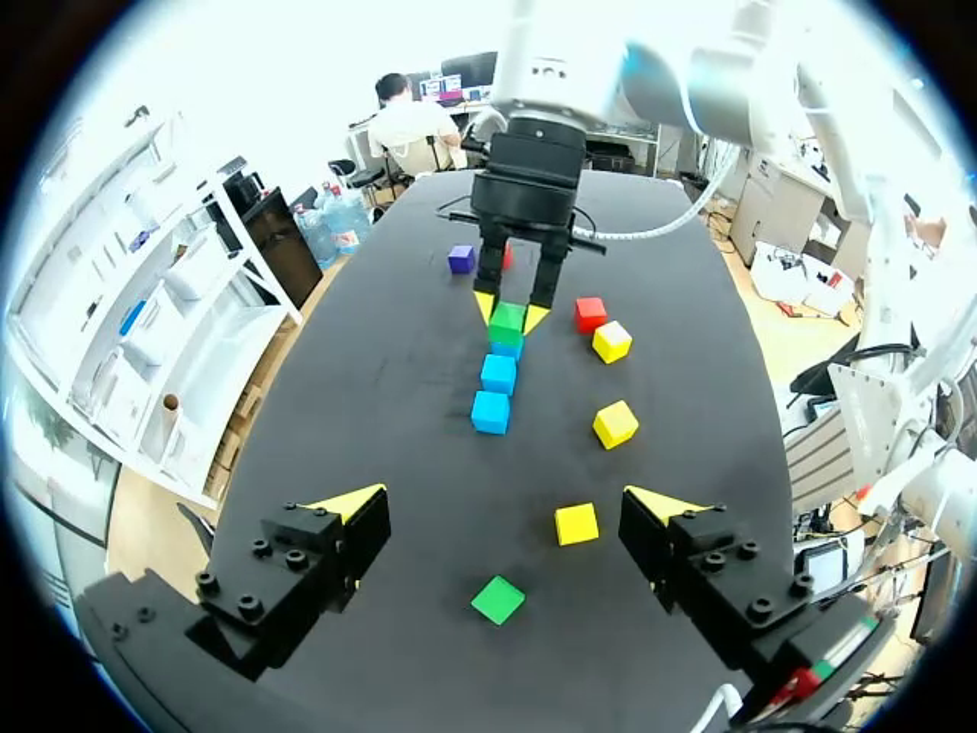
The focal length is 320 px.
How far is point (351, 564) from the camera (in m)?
0.073
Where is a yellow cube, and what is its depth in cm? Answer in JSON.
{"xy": [574, 519], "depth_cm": 23.8}
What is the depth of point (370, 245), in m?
0.555
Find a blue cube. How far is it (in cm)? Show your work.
Pixel: (490, 411)
Opposite edges: (487, 433), (493, 393)
Size in pixels = √((493 - 487)² + (433 - 393)²) = 40 px
True size ≈ 3.9 cm
Depth = focal length × true size / size in pixels = 320 × 3.9 / 40 = 31.2 cm
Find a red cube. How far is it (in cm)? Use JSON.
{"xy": [591, 316], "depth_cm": 35.7}
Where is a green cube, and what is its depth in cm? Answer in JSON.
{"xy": [499, 596], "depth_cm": 20.9}
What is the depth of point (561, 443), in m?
0.307
